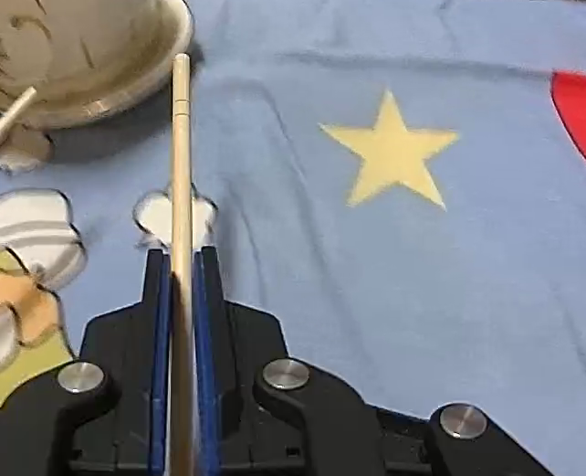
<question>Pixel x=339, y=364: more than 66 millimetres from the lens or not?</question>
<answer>Yep.</answer>
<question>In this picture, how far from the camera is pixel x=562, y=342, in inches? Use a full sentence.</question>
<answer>From the viewpoint of this photo, pixel x=562, y=342 is 6.1 inches away.</answer>
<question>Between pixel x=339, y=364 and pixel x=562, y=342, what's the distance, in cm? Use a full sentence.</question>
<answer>distance from pixel x=339, y=364 to pixel x=562, y=342 is roughly 6.8 centimetres</answer>
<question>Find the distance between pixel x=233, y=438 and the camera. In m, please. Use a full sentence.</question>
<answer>The range from the camera to pixel x=233, y=438 is 0.077 metres.</answer>
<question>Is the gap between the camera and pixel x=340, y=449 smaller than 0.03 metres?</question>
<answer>Nope.</answer>
